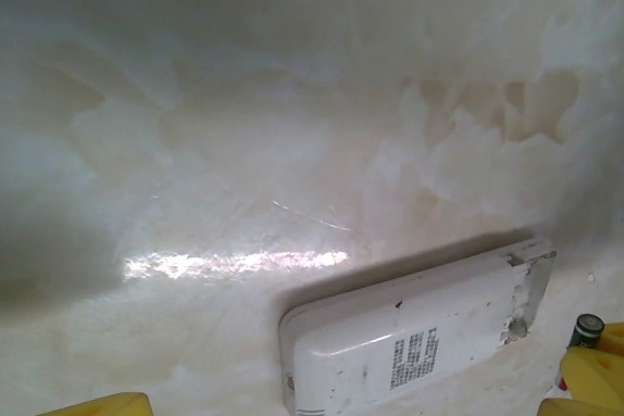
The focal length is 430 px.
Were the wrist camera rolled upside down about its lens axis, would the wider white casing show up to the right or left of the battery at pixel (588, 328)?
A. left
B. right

B.

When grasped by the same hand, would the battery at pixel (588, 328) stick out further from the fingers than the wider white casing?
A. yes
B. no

B.

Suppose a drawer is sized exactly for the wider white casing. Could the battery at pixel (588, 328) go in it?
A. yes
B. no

A.

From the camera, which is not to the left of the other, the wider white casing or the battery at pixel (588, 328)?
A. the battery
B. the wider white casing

A.

